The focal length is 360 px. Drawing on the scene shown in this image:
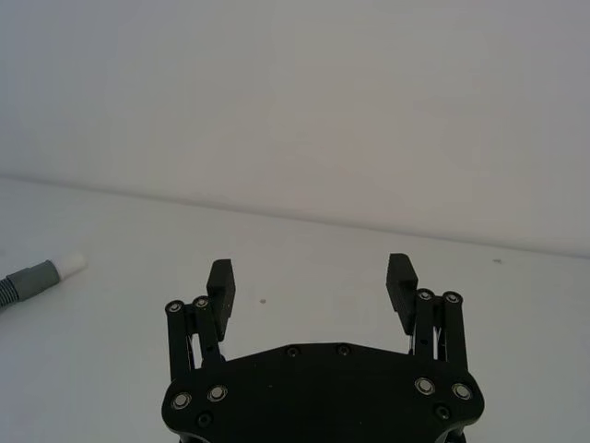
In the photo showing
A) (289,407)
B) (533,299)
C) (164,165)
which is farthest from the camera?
(164,165)

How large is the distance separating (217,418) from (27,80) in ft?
1.879

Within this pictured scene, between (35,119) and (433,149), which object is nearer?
(433,149)

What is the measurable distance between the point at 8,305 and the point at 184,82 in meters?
0.294

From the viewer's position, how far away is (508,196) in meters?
0.386

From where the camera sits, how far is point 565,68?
0.319m

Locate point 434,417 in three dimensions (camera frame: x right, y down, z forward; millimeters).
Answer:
(38, 54, 99)

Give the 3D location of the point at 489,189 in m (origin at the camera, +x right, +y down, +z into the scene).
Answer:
(0.208, -0.034, 0.388)

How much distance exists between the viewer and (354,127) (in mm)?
394

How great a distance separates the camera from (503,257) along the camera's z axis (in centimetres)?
39.5

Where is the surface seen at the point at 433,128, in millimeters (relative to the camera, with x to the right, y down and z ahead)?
(140, -95, 370)

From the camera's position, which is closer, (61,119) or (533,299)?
(533,299)

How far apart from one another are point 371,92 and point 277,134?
118mm

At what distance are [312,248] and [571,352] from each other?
250mm

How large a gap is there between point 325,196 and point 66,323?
11.82 inches

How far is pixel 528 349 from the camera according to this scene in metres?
0.290

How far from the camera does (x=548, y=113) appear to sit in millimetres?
335

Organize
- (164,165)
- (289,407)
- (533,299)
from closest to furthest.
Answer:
(289,407) → (533,299) → (164,165)

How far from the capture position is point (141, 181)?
53.0 cm

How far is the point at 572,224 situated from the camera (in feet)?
1.263

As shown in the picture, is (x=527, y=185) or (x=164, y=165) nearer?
(x=527, y=185)

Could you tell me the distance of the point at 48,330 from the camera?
1.023 ft
